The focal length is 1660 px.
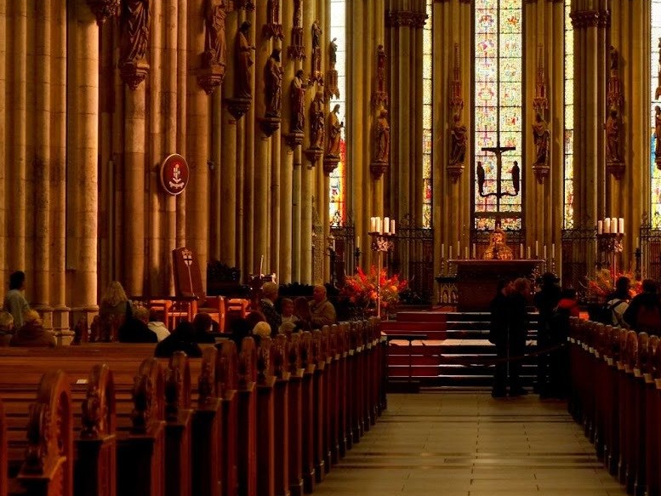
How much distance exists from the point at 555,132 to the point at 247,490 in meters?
37.6

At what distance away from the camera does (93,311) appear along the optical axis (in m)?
19.2

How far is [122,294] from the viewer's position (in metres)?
17.5

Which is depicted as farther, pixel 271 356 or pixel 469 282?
pixel 469 282

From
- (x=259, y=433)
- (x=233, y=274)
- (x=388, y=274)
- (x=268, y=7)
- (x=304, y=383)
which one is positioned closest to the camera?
(x=259, y=433)

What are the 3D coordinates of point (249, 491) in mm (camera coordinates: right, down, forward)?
(-484, 1463, 10019)

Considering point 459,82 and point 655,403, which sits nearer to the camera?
point 655,403

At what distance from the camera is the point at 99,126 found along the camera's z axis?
22.5m

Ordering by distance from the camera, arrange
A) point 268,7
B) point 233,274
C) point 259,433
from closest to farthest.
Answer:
point 259,433 → point 233,274 → point 268,7

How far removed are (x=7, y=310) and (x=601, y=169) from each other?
32464 mm

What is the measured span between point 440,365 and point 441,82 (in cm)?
2168

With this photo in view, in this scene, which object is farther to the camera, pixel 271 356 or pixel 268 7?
pixel 268 7

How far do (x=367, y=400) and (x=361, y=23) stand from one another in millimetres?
28715

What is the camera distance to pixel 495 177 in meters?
47.6

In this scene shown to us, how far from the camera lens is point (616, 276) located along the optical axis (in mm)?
40598

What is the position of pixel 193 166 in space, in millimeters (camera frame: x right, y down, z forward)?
(-2128, -1273, 26049)

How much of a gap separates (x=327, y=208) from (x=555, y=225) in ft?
27.0

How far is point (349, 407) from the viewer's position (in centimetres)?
1629

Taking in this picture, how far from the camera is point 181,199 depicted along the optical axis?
82.8 feet

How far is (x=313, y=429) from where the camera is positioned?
13.2 m

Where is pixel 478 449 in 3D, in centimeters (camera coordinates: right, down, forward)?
(141, 192, 1575)

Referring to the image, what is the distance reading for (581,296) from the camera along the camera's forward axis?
137ft

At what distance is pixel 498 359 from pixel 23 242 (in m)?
8.27
